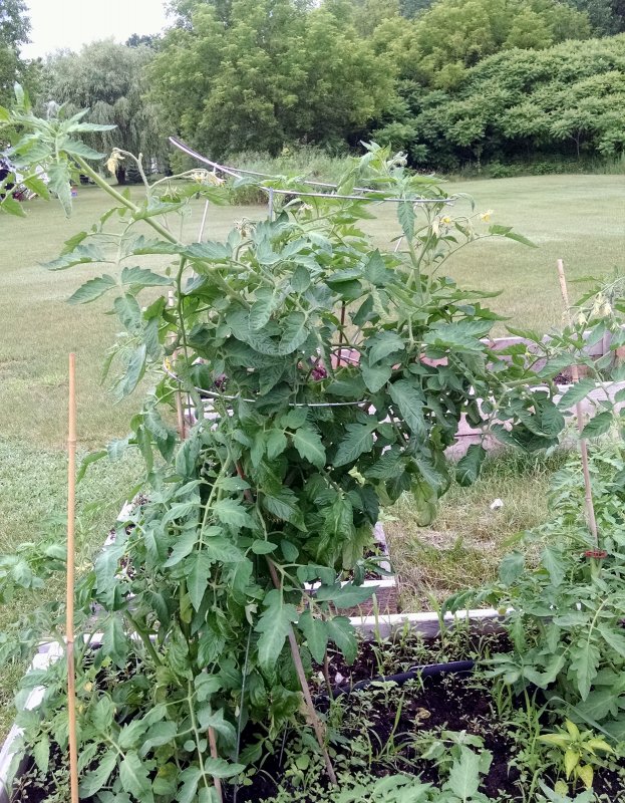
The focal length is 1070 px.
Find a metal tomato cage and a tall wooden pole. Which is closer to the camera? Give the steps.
Metal tomato cage: at (299, 195), depth ≈ 158.3 cm
Tall wooden pole: at (580, 418), depth ≈ 190.7 cm
Compare the depths: 158.3 < 190.7
Closer: metal tomato cage
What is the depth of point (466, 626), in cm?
208.2
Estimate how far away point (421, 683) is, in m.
1.961
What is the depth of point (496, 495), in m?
2.837
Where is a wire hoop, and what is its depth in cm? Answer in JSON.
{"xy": [253, 402], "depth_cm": 155.9}
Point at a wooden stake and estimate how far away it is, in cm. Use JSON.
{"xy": [298, 661], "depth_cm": 169.0}
